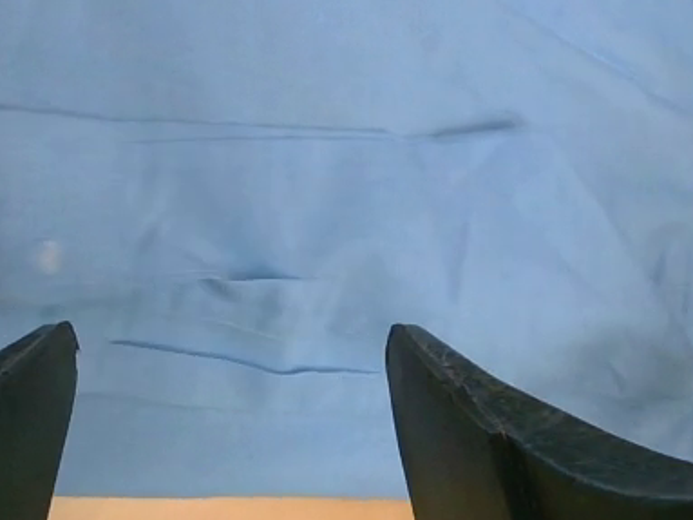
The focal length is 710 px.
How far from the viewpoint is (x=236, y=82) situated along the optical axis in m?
0.270

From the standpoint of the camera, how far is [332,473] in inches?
13.18

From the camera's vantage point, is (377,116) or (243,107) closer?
(243,107)

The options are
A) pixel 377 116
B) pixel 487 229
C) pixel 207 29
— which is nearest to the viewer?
pixel 207 29

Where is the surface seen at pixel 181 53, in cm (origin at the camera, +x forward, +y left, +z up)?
(25.3, 6.0, 7.6)

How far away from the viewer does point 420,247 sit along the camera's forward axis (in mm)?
345

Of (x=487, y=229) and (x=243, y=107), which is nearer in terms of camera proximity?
(x=243, y=107)

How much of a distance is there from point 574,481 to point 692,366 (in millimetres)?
519

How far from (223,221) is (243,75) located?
58 millimetres

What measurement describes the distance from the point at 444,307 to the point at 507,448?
27.8cm

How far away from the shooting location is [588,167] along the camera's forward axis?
430 millimetres

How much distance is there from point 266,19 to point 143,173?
0.083m

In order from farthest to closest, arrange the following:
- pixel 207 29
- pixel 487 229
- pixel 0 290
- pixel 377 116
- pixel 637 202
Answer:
pixel 637 202
pixel 487 229
pixel 377 116
pixel 207 29
pixel 0 290

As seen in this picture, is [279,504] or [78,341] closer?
[78,341]

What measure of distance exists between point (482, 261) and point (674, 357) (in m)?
0.223

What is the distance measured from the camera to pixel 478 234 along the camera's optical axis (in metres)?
0.373

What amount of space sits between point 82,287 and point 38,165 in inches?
1.76

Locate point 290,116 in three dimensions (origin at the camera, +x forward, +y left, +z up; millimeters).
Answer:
(289, 23, 58)

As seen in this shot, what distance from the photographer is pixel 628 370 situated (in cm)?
48.6

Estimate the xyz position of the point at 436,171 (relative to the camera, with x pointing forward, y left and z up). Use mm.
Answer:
(348, -42, 43)

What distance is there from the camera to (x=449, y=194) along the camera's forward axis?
355 millimetres

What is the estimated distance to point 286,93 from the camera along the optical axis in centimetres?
28.7

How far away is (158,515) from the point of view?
283 millimetres
